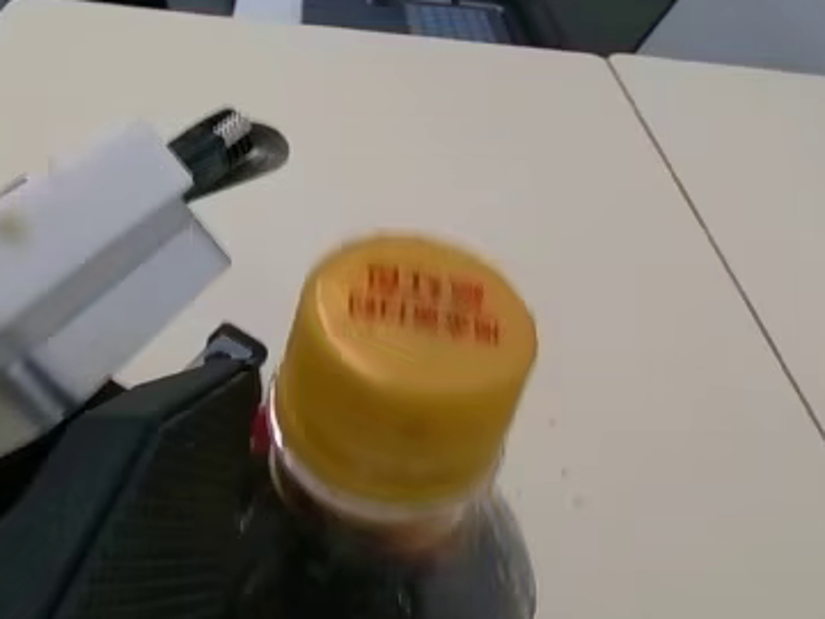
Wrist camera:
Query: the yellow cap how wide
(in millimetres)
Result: 25
